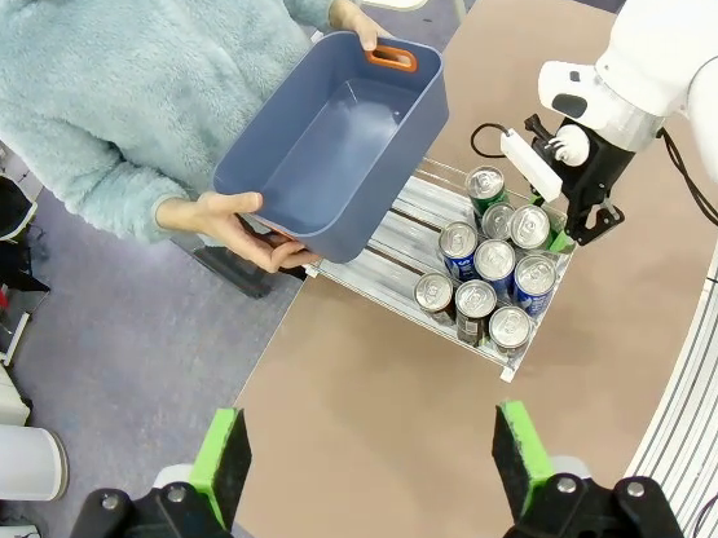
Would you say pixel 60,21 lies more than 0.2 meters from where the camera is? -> yes
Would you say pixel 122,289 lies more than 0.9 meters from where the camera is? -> yes
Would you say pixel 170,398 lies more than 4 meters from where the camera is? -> no
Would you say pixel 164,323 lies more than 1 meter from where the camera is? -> yes
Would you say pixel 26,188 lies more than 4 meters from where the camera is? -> no
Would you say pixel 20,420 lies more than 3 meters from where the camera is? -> no
